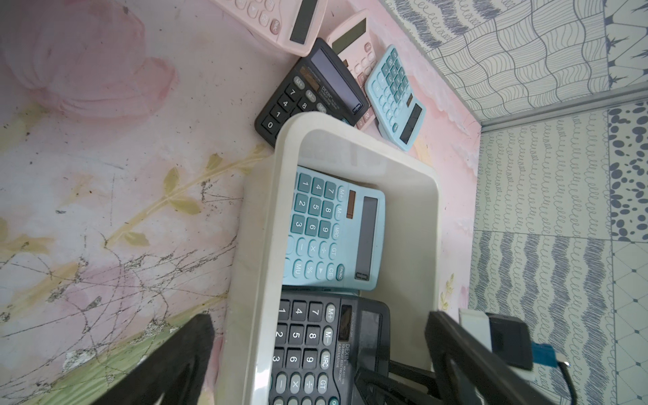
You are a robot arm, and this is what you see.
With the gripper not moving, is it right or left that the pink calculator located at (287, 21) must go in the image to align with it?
right
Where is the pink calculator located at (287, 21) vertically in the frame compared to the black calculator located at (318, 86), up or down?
up
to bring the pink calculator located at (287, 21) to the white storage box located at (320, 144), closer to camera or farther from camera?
closer
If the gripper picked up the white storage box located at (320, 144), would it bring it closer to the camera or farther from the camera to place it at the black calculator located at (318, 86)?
farther
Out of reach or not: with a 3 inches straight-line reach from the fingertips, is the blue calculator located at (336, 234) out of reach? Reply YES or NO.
YES
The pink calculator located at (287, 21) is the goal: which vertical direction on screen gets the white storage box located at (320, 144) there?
up
